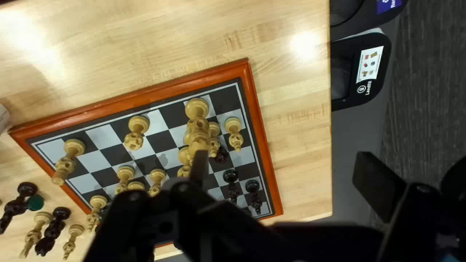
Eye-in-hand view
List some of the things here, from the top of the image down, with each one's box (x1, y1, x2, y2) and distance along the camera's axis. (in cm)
chess board: [11, 60, 283, 218], 45.3 cm
beige chess piece: [185, 98, 210, 157], 39.9 cm
beige chess piece: [124, 116, 150, 151], 40.2 cm
beige chess piece: [224, 117, 244, 151], 42.2 cm
beige chess piece: [209, 122, 220, 158], 42.5 cm
beige chess piece: [51, 139, 86, 186], 40.4 cm
dark brown chess piece: [214, 146, 229, 163], 44.5 cm
beige chess piece: [177, 147, 191, 177], 43.7 cm
beige chess piece: [115, 166, 135, 195], 44.6 cm
beige chess piece: [148, 168, 166, 197], 45.7 cm
dark brown chess piece: [223, 170, 238, 204], 48.8 cm
dark brown chess piece: [245, 179, 262, 215], 50.9 cm
dark brown chess piece: [0, 182, 38, 234], 44.5 cm
beige chess piece: [87, 195, 107, 232], 47.5 cm
dark brown chess piece: [35, 207, 71, 257], 47.2 cm
beige chess piece: [19, 212, 53, 258], 51.1 cm
beige chess piece: [63, 225, 84, 261], 54.4 cm

